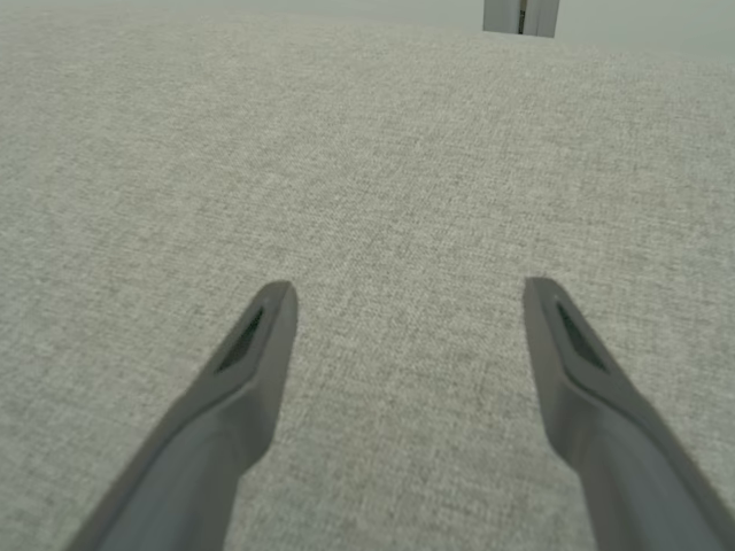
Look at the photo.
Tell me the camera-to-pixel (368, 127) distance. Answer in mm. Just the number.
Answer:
202
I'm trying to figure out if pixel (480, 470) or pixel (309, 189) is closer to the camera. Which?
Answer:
pixel (480, 470)
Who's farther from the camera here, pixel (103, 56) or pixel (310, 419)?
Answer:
pixel (103, 56)
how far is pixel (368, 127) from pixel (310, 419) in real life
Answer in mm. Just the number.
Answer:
117
